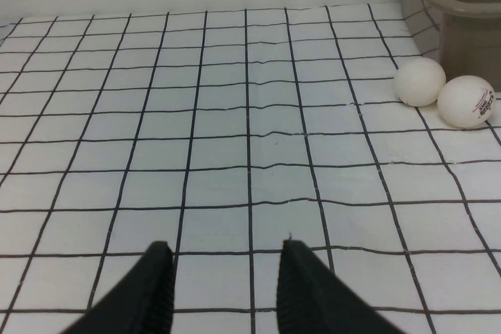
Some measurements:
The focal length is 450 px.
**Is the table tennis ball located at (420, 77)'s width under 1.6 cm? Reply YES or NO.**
NO

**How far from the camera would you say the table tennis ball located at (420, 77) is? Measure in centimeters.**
37.1

